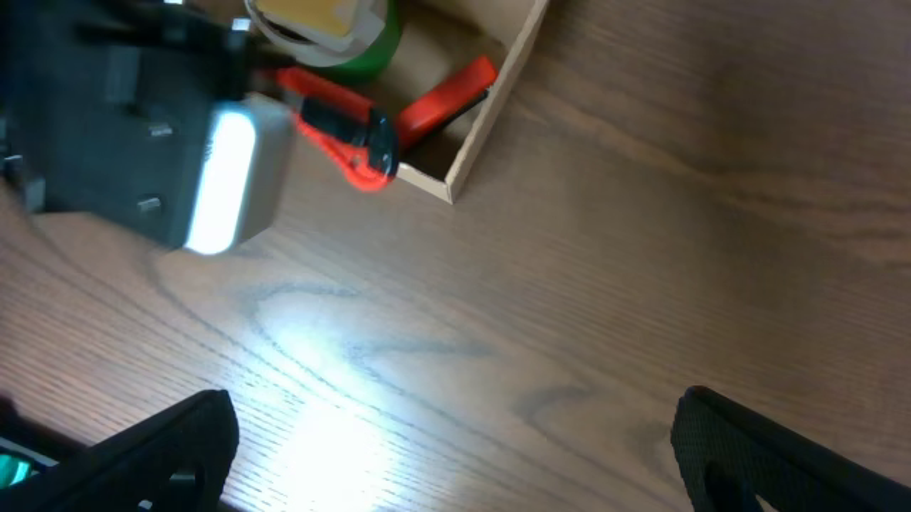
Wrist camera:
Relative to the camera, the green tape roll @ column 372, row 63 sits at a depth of 33.6 cm.
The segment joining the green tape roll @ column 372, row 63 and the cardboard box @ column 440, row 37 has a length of 6.4 cm.
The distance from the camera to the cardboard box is 36.2 cm.
